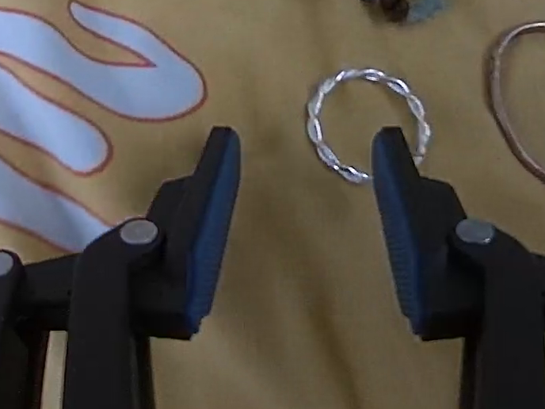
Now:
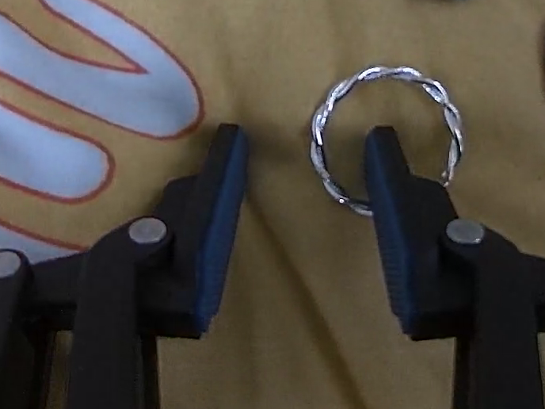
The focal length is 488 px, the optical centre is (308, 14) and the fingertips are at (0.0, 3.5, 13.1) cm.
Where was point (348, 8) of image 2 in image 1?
[323, 26]
